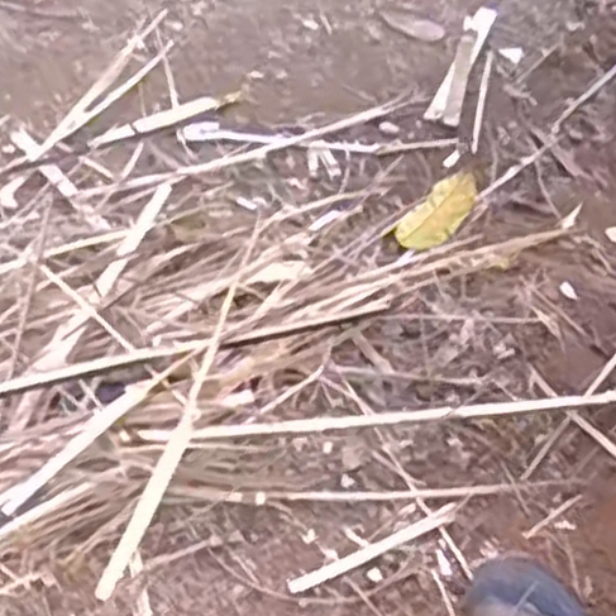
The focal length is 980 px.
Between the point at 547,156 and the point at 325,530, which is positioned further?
the point at 547,156

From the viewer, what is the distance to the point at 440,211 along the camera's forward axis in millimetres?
1198

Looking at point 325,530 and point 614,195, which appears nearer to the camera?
point 325,530

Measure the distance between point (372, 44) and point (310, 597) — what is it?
834 mm

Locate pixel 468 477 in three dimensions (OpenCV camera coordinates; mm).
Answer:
(159, 167, 966)

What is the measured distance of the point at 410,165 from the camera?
4.192 feet

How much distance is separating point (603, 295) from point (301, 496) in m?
0.447

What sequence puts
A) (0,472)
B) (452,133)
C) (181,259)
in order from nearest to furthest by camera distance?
1. (0,472)
2. (181,259)
3. (452,133)

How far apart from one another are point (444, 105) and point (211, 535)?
715mm

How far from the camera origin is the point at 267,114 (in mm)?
1304

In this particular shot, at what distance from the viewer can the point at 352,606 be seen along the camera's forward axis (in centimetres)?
86.6

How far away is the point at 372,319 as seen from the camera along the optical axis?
1.098m

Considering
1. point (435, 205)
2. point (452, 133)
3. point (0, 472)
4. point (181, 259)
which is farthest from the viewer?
point (452, 133)

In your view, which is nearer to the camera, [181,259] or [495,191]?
[181,259]

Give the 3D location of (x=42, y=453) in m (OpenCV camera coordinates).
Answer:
(-0.232, 0.127, 0.857)

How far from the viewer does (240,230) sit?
108.9cm

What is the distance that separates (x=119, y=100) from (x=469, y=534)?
2.259 ft

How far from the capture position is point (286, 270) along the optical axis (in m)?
1.095

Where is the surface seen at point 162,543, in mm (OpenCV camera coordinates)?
(-132, 214, 888)

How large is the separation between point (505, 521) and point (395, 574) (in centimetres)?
12.3

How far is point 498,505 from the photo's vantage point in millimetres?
944

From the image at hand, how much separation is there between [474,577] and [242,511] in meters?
0.222

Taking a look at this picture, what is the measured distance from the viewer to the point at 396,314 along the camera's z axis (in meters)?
1.100
